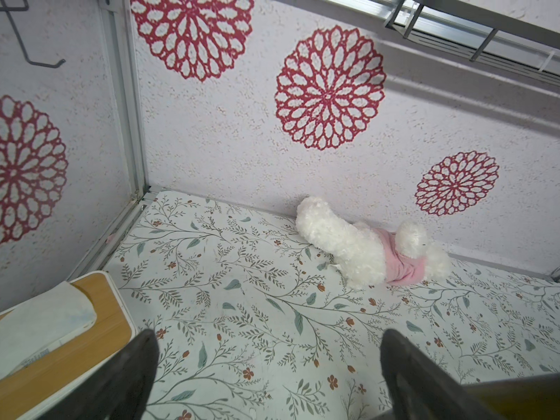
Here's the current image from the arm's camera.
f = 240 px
what is distance of the white cloth at 25,334 to the camera
Answer in millimetres. Answer in JSON.
Answer: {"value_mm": 239}
camera to the wood-bottomed tray at 112,323 distance pls
Answer in millimetres. Answer in JSON.
Answer: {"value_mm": 272}
What's the z-distance of the surface at 86,104 from the camera in millimetres? Answer in JSON.
Answer: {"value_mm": 367}
What distance separates the surface at 406,123 from the camera in millimetres? Answer in JSON.
Answer: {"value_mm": 474}
Distance to the surface at 328,279 exceeds distance to the surface at 113,334 by how much in millimetres? Answer in JSON.
Answer: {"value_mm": 209}
please estimate depth for the surface at 408,354
Answer in millimetres. Answer in JSON.
Answer: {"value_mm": 78}
Estimate depth: the surface at 80,167. Answer in millimetres. Answer in JSON.
Answer: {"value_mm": 382}
